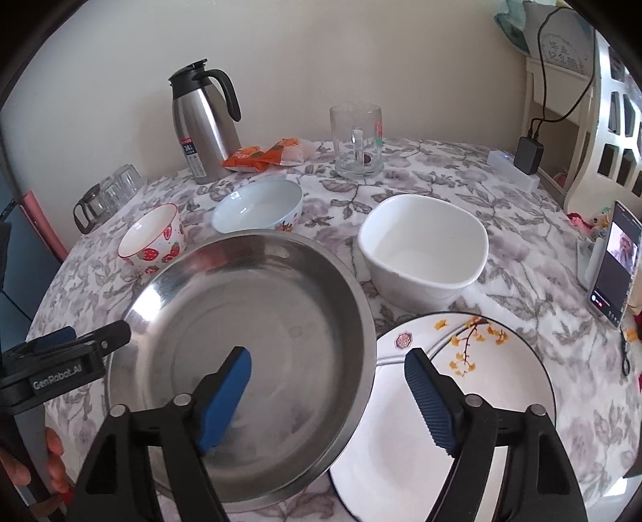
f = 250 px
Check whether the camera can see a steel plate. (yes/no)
Yes
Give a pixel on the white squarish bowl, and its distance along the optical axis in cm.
(423, 249), 25.4 centimeters
